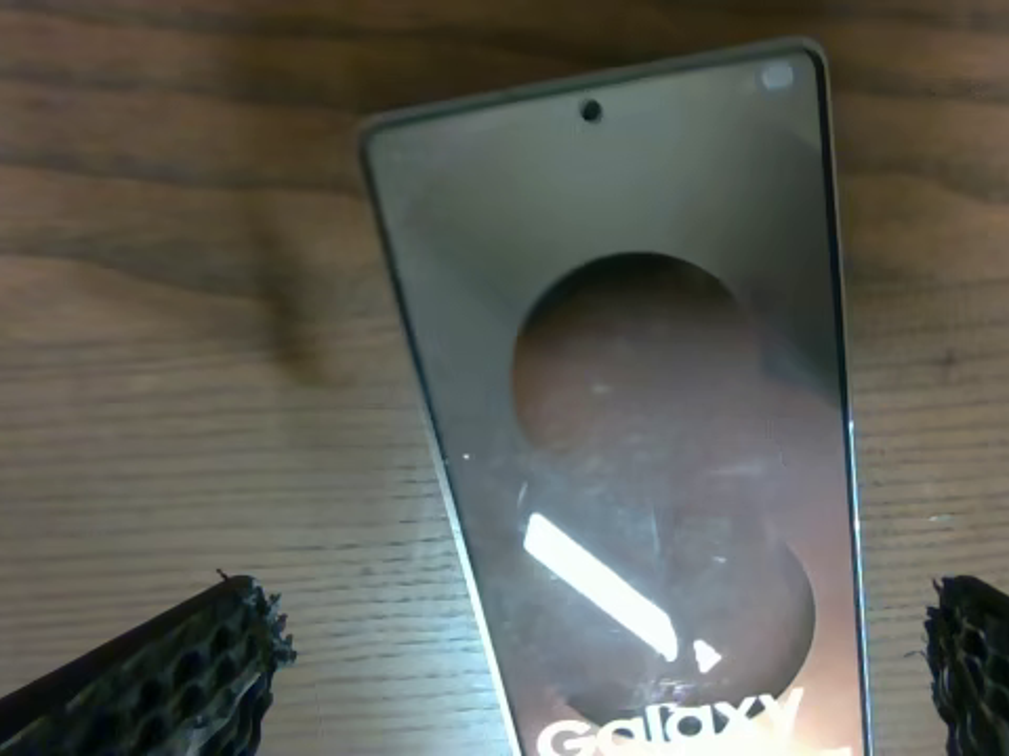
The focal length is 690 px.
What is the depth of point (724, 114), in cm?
11.1
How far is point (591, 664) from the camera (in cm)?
14.0
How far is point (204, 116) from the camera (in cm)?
11.2
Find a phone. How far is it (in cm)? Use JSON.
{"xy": [606, 206], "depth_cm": 11.3}
